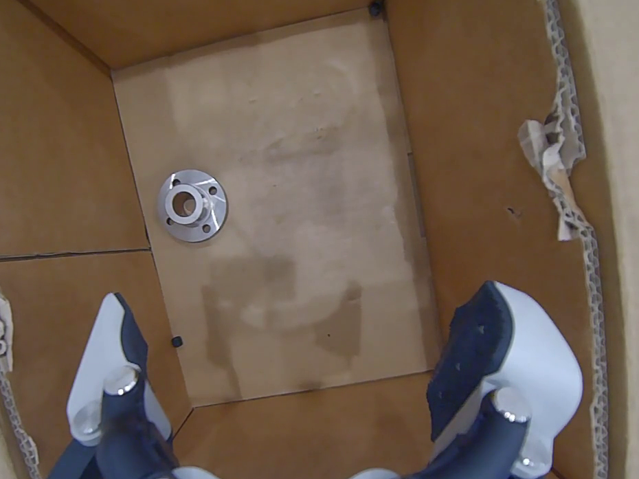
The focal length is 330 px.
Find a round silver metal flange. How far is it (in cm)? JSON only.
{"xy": [193, 204], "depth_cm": 26.0}
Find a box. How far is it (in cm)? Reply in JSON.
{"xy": [404, 141], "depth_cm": 24.5}
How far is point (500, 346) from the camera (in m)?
0.075
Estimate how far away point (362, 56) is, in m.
0.238
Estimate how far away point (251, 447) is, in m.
0.220
